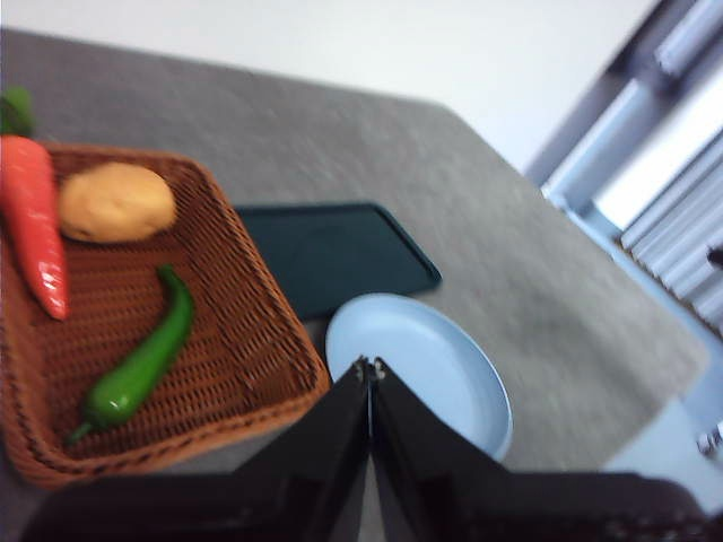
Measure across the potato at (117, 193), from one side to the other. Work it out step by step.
Physical size ~ 6.5 cm
Opposite edges: (117, 163), (117, 242)
Apparent size = 242 - 163 = 79 px
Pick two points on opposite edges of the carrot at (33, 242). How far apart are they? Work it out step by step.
Physical size ~ 12.8 cm
Opposite edges: (20, 137), (42, 304)
Apparent size = sqrt((42 - 20)**2 + (304 - 137)**2) = 168 px
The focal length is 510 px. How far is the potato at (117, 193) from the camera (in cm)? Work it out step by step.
Distance from the camera = focal length * physical size / apparent size = 510 * 6.5 / 79 = 42.0 cm
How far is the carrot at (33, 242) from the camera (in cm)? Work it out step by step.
Distance from the camera = focal length * physical size / apparent size = 510 * 12.8 / 168 = 38.9 cm
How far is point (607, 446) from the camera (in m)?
0.589
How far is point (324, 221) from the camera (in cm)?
63.8
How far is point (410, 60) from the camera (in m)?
1.062
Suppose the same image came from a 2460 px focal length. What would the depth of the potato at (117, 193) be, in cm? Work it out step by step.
Distance from the camera = focal length * physical size / apparent size = 2460 * 6.5 / 79 = 202.4 cm
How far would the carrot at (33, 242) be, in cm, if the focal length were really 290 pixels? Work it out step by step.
Distance from the camera = focal length * physical size / apparent size = 290 * 12.8 / 168 = 22.1 cm
